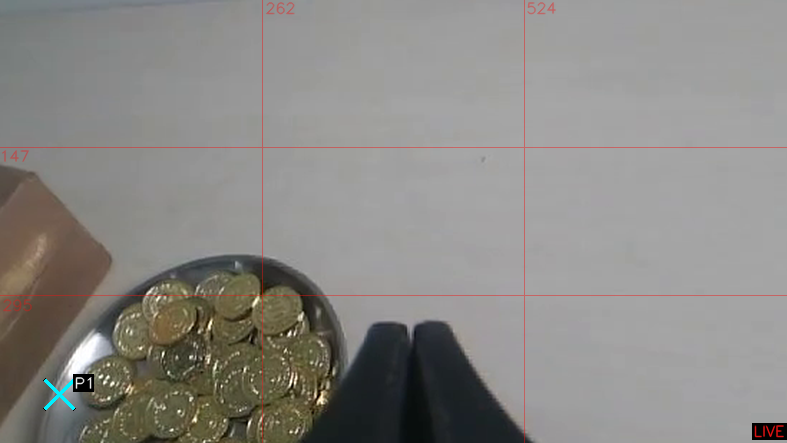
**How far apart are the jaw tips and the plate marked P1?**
420 mm.

